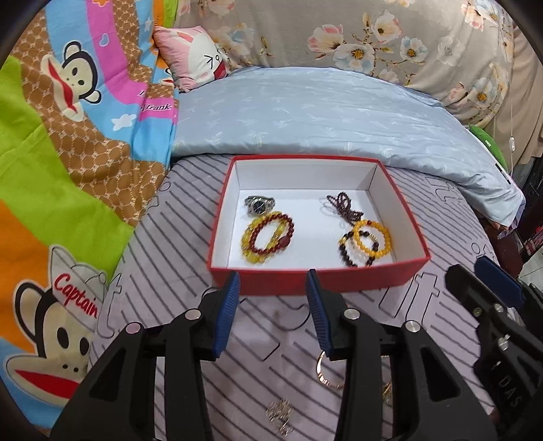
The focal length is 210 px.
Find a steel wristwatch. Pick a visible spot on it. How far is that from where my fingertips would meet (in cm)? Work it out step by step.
Where the fingertips would meet: at (271, 274), depth ≈ 13.1 cm
Steel wristwatch: at (258, 204), depth ≈ 29.2 cm
Ahead = object depth - fingertip depth = 29.2 - 13.1 = 16.1 cm
Right of the fingertips ≈ -1.8 cm
Down from the fingertips ≈ -5.7 cm
Distance = √(ahead² + right² + down²) = √(16.1² + (-1.8)² + (-5.7)²) = 17.2 cm
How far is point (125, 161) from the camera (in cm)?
32.8
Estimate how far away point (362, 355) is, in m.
0.053
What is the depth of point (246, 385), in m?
0.158
